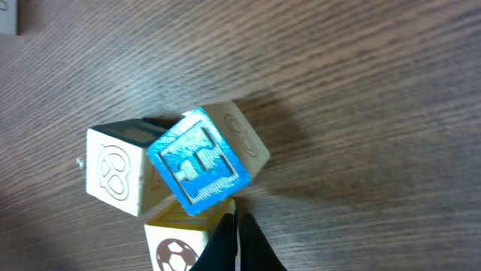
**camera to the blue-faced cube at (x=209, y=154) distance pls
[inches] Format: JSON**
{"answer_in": 3.2}

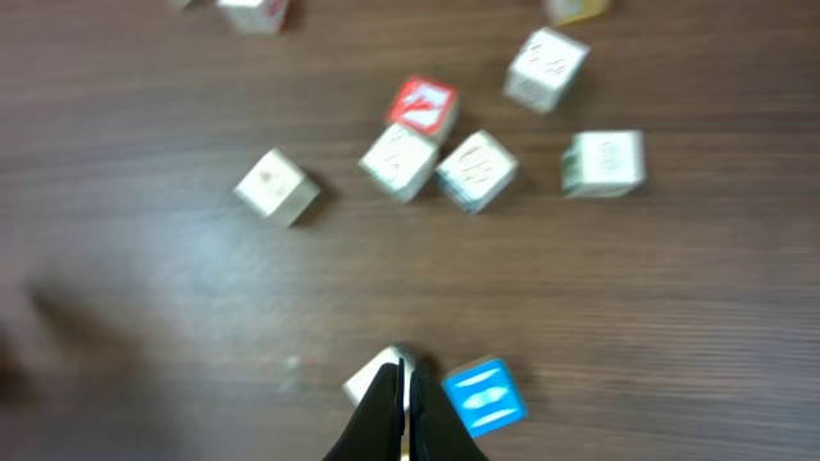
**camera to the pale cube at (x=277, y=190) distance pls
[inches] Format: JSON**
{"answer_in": 9.4}

